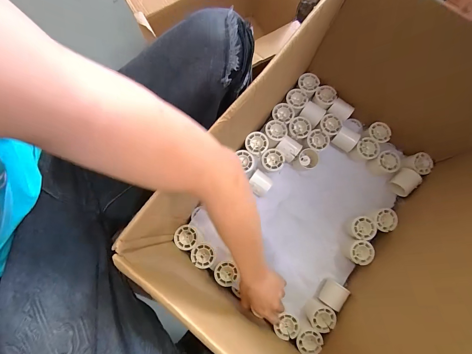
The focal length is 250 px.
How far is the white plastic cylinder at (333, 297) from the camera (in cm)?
58.0
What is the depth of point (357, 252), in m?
0.582
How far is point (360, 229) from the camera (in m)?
0.589
